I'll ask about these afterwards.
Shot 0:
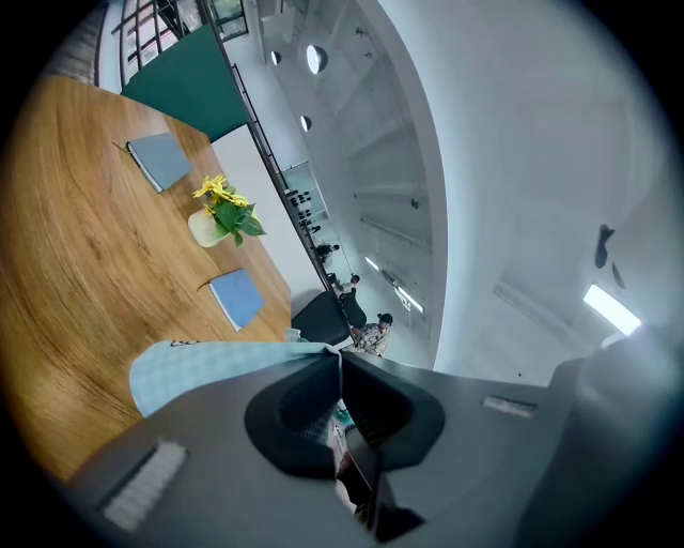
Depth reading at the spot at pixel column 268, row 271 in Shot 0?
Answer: I'd estimate 0.78 m.
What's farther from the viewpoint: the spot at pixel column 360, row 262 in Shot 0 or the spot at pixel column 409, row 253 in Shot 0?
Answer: That's the spot at pixel column 360, row 262 in Shot 0.
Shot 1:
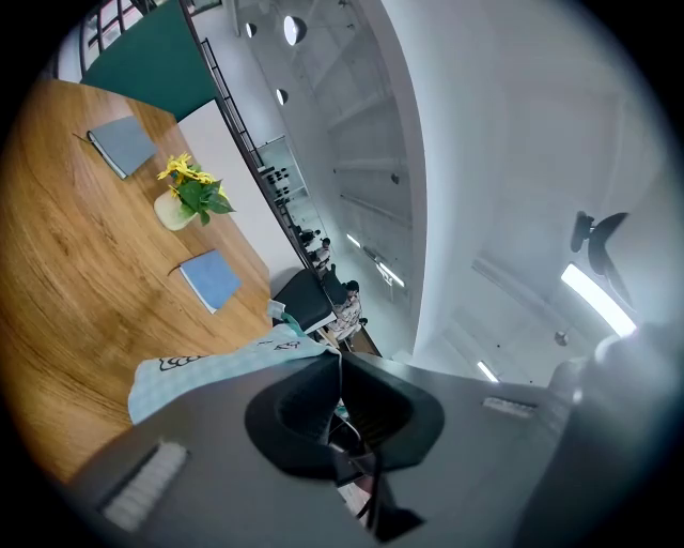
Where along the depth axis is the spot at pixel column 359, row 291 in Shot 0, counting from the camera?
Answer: Maybe 5.40 m.
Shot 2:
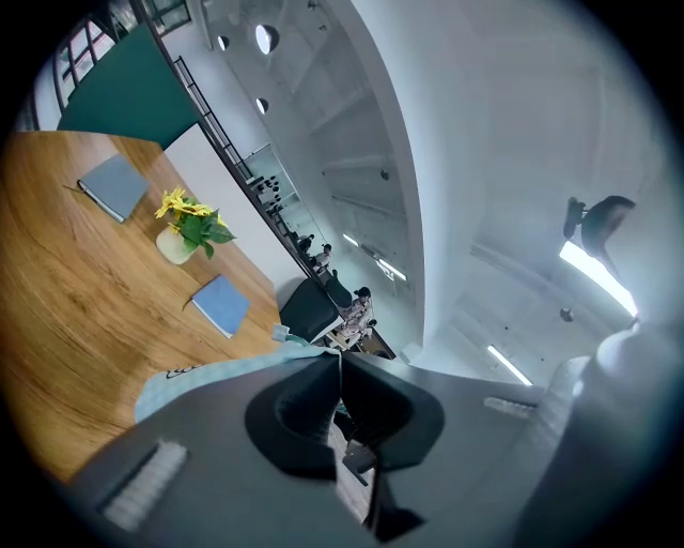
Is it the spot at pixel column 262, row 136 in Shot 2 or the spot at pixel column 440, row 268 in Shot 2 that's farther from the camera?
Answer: I think the spot at pixel column 262, row 136 in Shot 2.
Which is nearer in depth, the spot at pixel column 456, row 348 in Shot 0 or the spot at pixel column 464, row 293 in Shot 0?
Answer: It's the spot at pixel column 464, row 293 in Shot 0.
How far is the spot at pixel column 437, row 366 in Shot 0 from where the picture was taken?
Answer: 2.79 m or so.
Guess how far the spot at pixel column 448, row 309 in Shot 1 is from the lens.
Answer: Roughly 3.06 m from the viewpoint.
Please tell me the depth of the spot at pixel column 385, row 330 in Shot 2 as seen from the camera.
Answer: The camera is 4.44 m from the spot at pixel column 385, row 330 in Shot 2.
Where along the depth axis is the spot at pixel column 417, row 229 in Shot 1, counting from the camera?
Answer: About 1.61 m from the camera.
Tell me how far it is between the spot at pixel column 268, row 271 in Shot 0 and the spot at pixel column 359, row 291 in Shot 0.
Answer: Around 4.77 m.
